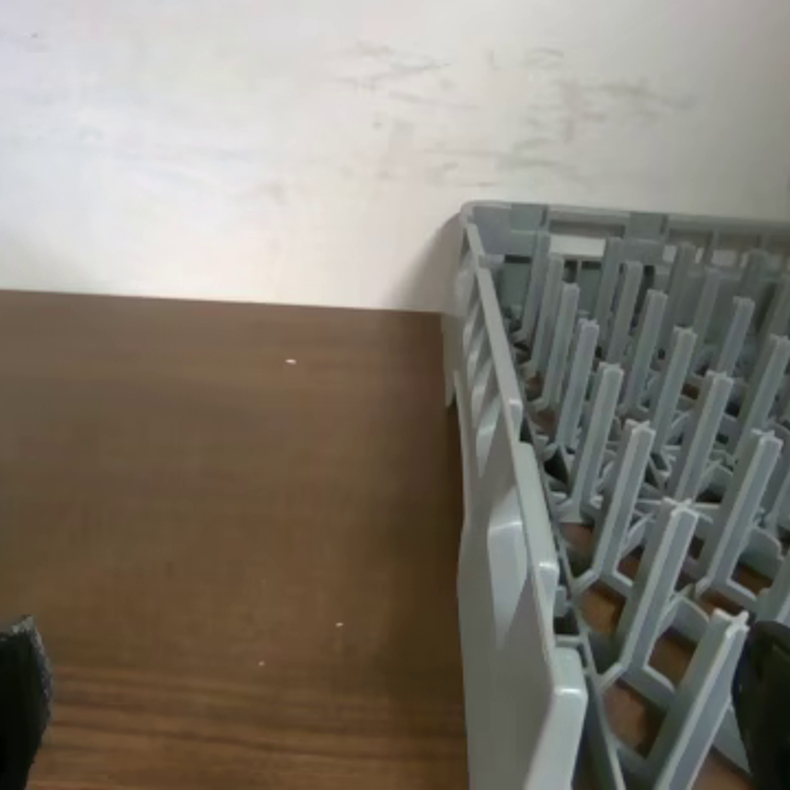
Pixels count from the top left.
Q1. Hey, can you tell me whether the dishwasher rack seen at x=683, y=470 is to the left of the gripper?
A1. No.

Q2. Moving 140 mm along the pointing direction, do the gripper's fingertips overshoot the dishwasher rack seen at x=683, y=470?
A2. No.

